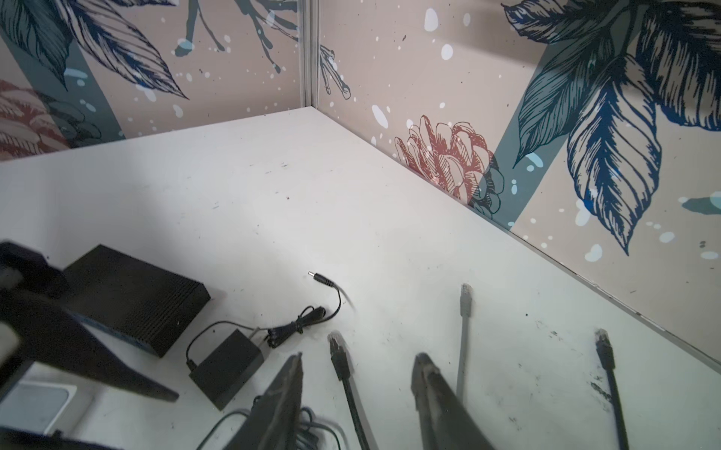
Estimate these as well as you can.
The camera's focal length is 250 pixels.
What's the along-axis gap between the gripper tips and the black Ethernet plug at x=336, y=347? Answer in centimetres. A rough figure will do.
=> 11 cm.
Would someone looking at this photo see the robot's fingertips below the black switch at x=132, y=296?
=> Yes.
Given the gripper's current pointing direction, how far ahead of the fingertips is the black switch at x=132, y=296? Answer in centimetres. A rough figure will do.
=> 13 cm.
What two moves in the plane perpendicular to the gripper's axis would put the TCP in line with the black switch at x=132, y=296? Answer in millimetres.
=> Left 223 mm, down 89 mm.
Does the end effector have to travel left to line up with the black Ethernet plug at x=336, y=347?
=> Yes.
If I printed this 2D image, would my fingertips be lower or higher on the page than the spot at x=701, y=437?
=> Higher.
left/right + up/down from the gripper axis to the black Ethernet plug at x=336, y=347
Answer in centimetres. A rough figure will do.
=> Left 2 cm, down 14 cm.
